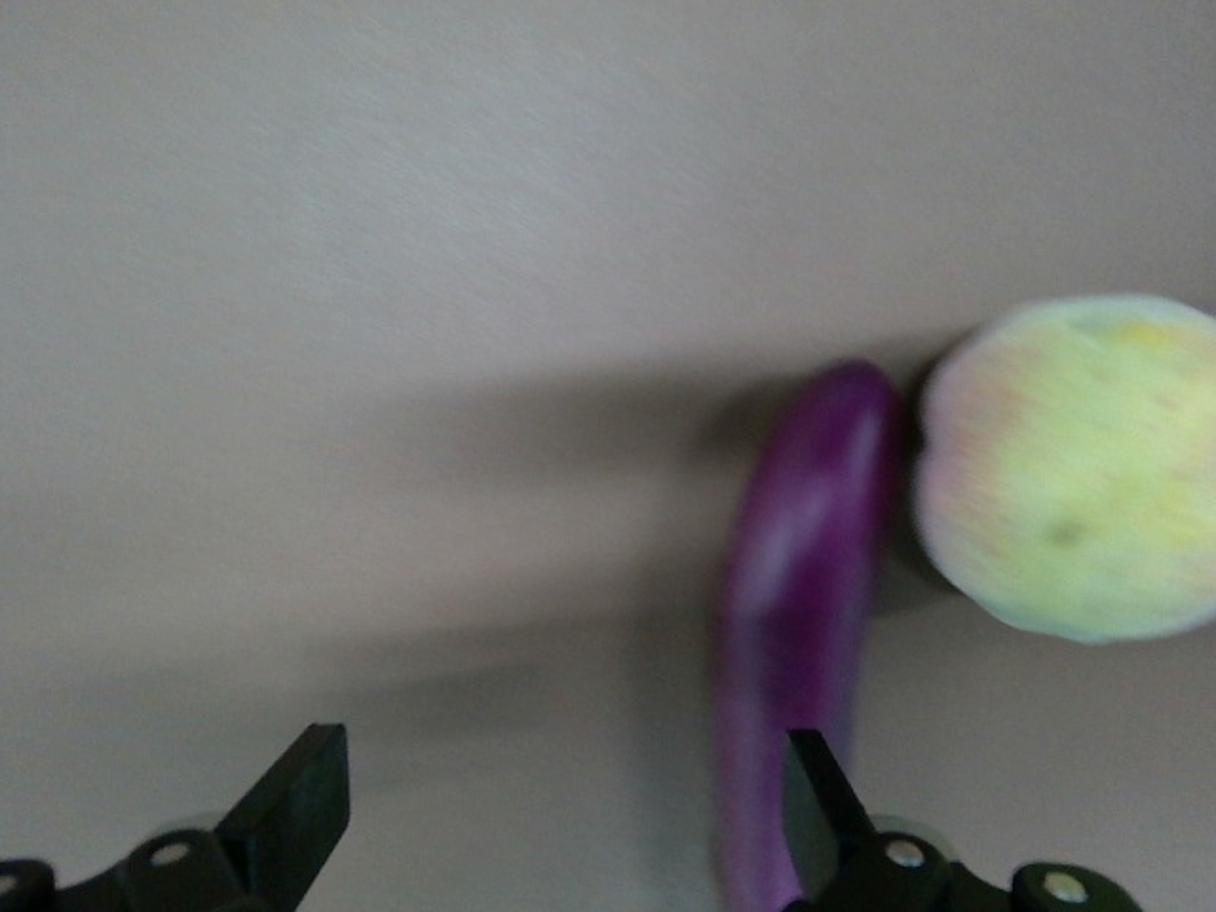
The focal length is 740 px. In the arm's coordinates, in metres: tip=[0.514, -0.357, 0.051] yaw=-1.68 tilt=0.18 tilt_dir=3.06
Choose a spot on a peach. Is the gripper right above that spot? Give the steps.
Peach: at (1074, 468)
Going straight down, the gripper lands at: (578, 616)
Error right in the image ~ 0.107 m
Error up in the image ~ 0.061 m
Image right, in the arm's axes = (cos(yaw), sin(yaw)) = (cos(-1.68), sin(-1.68)) = (-0.109, -0.994)
Image up, in the arm's axes = (-sin(yaw), cos(yaw)) = (0.994, -0.109)
Move = error right * image right + error up * image up = 0.107 * (-0.109, -0.994) + 0.061 * (0.994, -0.109) = (0.049, -0.113) m
Target = tip + move = (0.514, -0.357) + (0.049, -0.113) = (0.563, -0.470) m
Length of the move = sqrt(0.049**2 + (-0.113)**2) = 0.123 m
Lined up (within 0.02 m)? 0.123 >= 0.02, so no
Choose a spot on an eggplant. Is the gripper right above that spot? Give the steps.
Eggplant: at (800, 591)
Going straight down, the gripper lands at: (578, 616)
Error right in the image ~ 0.057 m
Error up in the image ~ 0.023 m
Image right, in the arm's axes = (cos(yaw), sin(yaw)) = (cos(-1.68), sin(-1.68)) = (-0.109, -0.994)
Image up, in the arm's axes = (-sin(yaw), cos(yaw)) = (0.994, -0.109)
Move = error right * image right + error up * image up = 0.057 * (-0.109, -0.994) + 0.023 * (0.994, -0.109) = (0.017, -0.059) m
Target = tip + move = (0.514, -0.357) + (0.017, -0.059) = (0.531, -0.416) m
Length of the move = sqrt(0.017**2 + (-0.059)**2) = 0.061 m
Lined up (within 0.02 m)? 0.061 >= 0.02, so no
